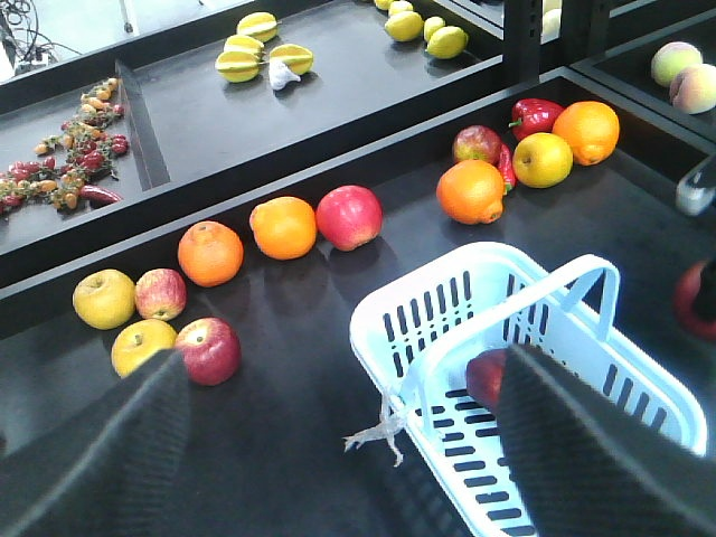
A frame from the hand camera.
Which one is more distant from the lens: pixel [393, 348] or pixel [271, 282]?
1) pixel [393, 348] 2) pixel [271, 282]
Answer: 2
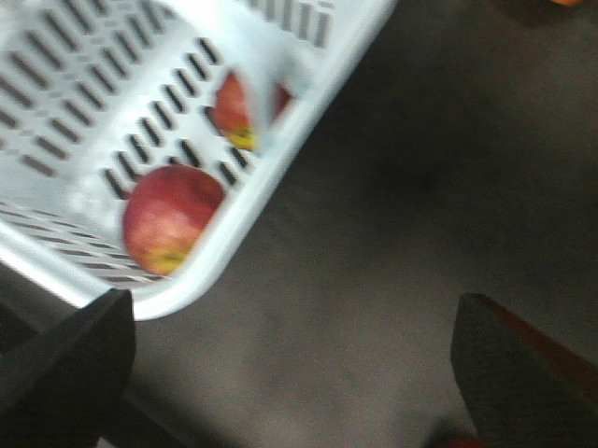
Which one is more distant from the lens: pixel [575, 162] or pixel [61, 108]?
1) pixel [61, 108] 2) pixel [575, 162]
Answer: 2
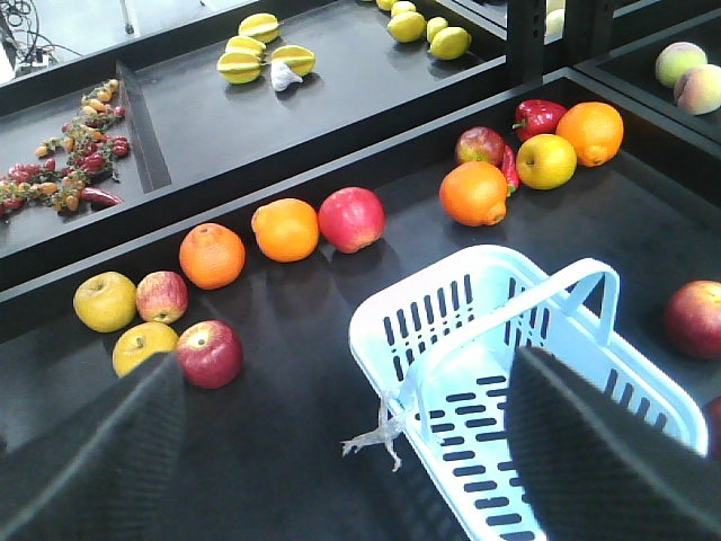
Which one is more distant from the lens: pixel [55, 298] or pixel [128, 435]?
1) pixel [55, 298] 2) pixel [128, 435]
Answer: 1
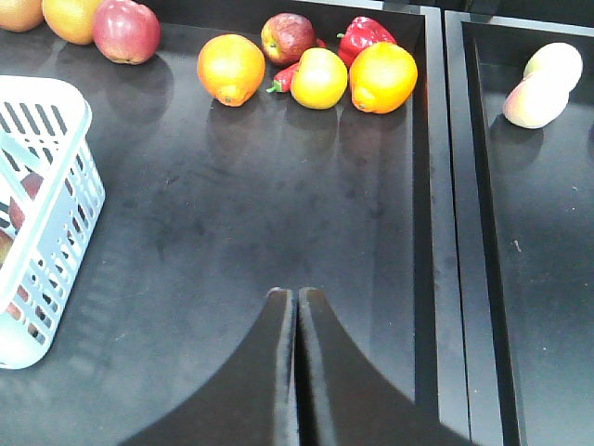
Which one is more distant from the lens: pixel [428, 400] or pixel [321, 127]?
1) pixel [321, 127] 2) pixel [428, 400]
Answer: 1
